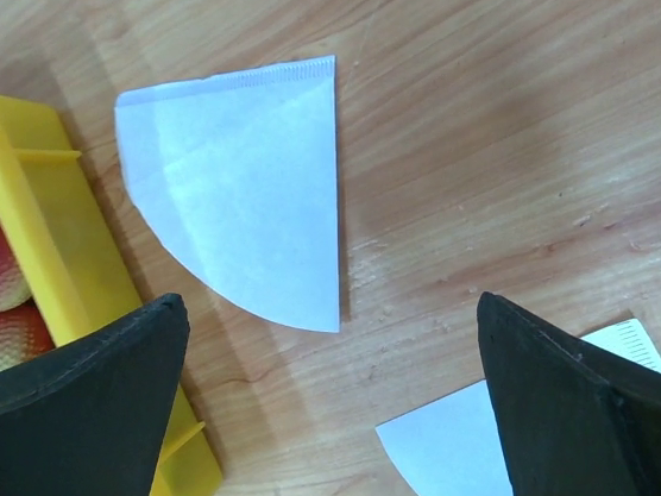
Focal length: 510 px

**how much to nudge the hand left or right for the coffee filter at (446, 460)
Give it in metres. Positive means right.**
0.056

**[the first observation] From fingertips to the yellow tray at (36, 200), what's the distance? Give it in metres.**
0.147

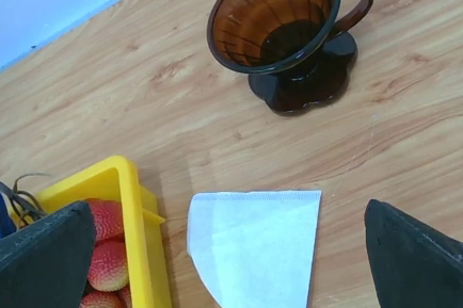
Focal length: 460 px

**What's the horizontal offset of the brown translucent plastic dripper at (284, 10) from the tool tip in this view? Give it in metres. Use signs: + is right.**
0.050

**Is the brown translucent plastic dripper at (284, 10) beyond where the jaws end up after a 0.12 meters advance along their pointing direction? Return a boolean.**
True

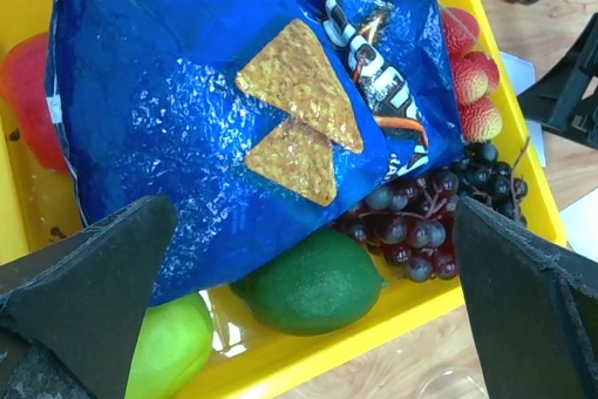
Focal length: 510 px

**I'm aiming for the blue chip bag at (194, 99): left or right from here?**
left

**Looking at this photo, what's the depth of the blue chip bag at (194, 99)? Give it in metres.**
0.216

